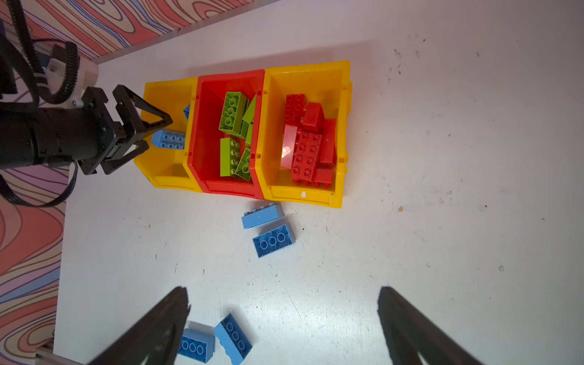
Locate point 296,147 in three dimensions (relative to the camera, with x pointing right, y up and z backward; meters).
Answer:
(0.023, 0.049, -0.309)

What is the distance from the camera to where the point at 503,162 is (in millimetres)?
265

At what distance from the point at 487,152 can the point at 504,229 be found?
9.3cm

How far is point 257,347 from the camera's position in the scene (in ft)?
1.128

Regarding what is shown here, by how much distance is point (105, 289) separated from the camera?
470mm

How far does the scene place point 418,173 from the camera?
0.965ft

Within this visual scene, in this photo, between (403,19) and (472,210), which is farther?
(403,19)

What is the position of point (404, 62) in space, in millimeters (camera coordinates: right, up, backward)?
(190, 172, -315)

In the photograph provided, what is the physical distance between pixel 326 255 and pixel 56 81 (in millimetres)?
428

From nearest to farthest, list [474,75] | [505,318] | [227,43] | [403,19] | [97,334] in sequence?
1. [505,318]
2. [474,75]
3. [403,19]
4. [227,43]
5. [97,334]

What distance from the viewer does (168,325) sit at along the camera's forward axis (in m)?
0.077

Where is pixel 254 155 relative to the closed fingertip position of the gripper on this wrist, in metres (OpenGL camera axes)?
(-0.037, 0.086, -0.199)

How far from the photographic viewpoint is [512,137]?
0.265 metres

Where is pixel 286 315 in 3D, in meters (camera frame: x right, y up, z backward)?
(0.008, -0.205, -0.334)

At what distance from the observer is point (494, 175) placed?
26.6cm

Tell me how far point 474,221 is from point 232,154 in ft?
1.197

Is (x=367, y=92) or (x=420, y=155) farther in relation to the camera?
(x=367, y=92)

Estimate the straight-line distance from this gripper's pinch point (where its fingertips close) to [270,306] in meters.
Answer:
0.288

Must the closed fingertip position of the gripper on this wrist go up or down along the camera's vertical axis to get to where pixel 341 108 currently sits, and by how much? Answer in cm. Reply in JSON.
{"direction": "up", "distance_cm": 13.8}

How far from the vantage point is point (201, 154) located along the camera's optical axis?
34.4 cm

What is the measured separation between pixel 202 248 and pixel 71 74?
12.09 inches

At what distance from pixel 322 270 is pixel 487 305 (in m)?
0.205

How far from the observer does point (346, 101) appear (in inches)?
10.25

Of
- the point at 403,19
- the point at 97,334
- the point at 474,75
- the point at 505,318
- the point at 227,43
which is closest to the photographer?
the point at 505,318

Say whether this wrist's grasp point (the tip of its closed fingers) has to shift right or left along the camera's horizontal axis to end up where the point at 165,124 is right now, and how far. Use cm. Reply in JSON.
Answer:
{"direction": "left", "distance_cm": 17.8}

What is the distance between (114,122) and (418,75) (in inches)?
16.54

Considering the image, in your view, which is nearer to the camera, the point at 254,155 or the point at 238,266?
the point at 254,155
